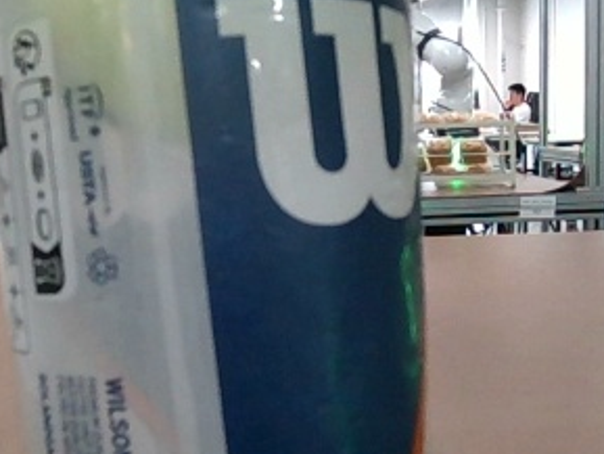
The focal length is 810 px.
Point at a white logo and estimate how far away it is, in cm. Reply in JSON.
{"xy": [314, 195], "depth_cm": 10.7}
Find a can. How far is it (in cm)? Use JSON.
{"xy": [193, 55], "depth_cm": 10.1}
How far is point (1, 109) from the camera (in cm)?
10.9
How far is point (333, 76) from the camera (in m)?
0.107
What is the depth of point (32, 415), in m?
0.114
